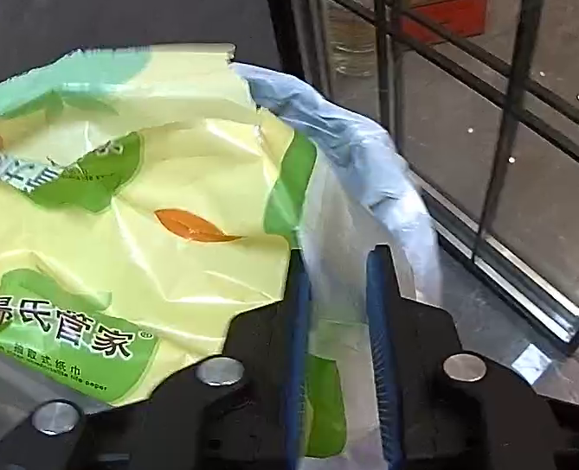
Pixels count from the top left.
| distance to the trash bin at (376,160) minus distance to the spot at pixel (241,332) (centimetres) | 14.1 |
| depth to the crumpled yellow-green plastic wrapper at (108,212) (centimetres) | 13.9 |
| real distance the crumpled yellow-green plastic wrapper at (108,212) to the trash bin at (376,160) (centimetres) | 13.4 |
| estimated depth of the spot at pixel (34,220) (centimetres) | 13.8 |
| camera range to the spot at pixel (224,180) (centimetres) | 13.5 |
